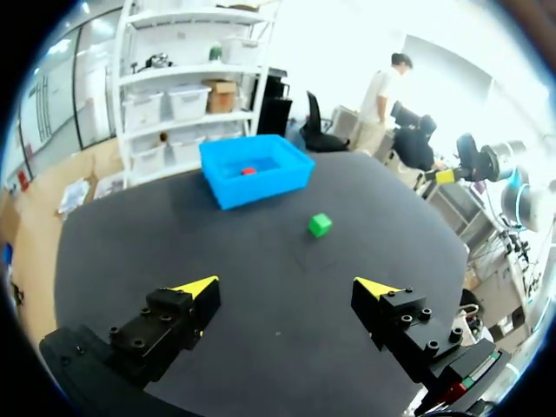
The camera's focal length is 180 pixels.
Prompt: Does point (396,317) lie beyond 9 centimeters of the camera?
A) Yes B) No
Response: B

